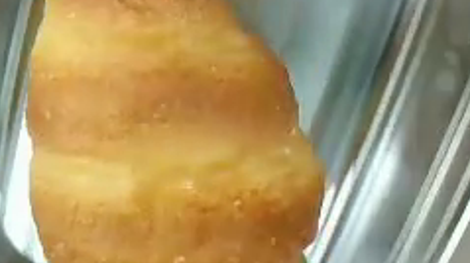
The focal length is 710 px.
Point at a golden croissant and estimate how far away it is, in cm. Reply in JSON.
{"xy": [170, 183], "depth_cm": 10.3}
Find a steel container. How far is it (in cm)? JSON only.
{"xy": [451, 65], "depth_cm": 17.6}
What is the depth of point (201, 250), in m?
0.10
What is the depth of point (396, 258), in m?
0.18
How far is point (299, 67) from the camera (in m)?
0.20
